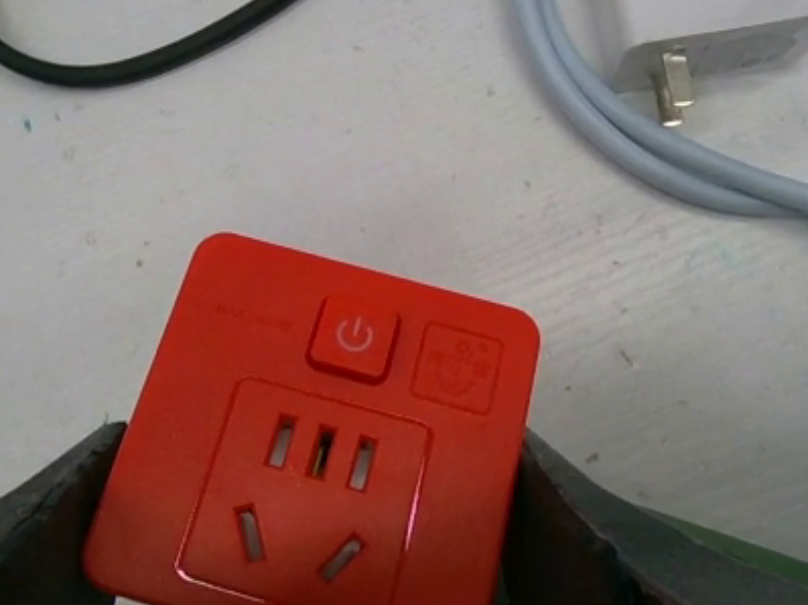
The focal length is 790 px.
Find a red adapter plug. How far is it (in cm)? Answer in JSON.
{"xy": [307, 494], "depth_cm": 11.4}
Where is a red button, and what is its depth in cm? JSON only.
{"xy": [354, 342], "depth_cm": 11.9}
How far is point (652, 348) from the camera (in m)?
0.22
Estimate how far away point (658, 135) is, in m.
0.22
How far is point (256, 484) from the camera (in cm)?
11.4
